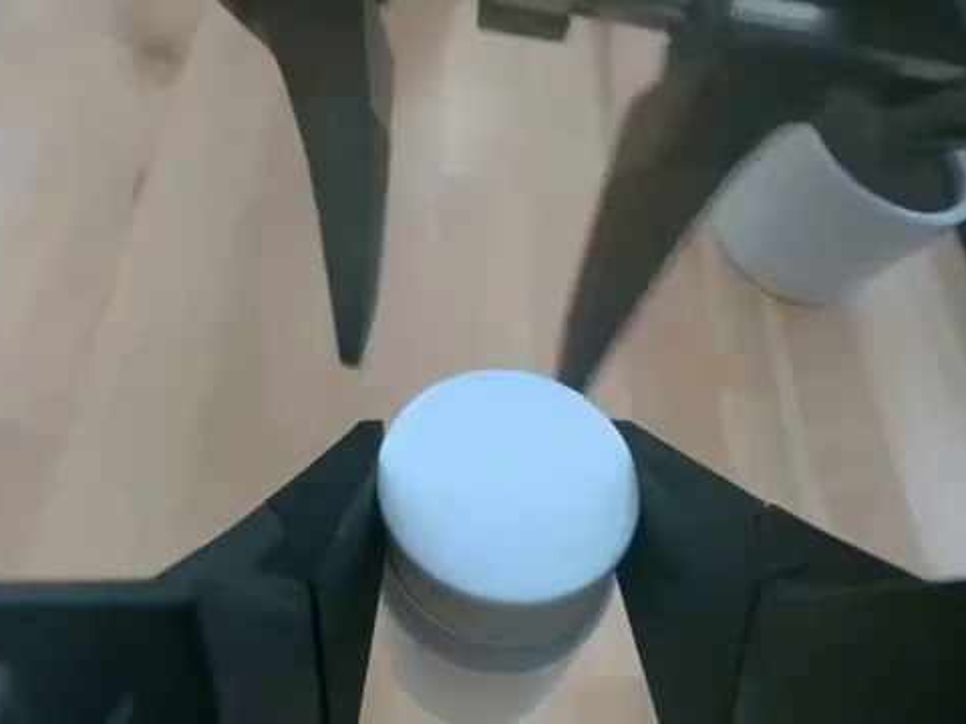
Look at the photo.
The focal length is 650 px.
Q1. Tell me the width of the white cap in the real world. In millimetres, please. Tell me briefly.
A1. Probably around 34 mm.

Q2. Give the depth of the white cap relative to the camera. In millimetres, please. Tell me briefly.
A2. Depth: 90 mm.

